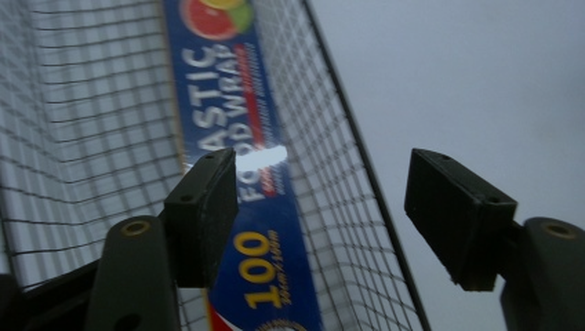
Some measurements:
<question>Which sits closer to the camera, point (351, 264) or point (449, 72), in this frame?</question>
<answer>point (351, 264)</answer>
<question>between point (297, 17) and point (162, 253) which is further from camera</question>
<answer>point (297, 17)</answer>
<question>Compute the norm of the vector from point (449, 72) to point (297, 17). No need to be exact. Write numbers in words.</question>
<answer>fourteen centimetres</answer>
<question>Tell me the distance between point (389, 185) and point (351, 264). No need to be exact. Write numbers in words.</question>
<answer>seven centimetres</answer>
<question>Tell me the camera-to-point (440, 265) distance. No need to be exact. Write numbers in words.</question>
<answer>twenty-two centimetres</answer>
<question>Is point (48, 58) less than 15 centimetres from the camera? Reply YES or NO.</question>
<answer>NO</answer>
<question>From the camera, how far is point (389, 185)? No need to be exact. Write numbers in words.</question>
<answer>twenty-three centimetres</answer>
